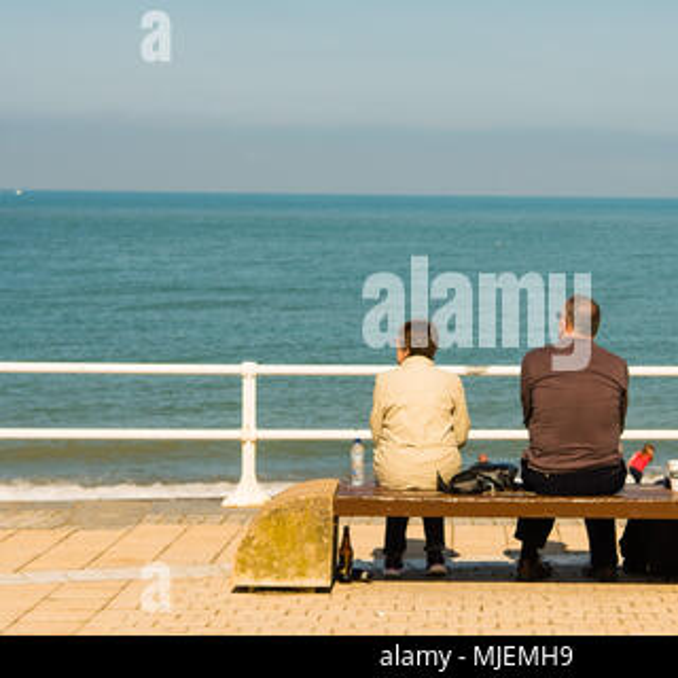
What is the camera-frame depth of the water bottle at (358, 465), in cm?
798.8
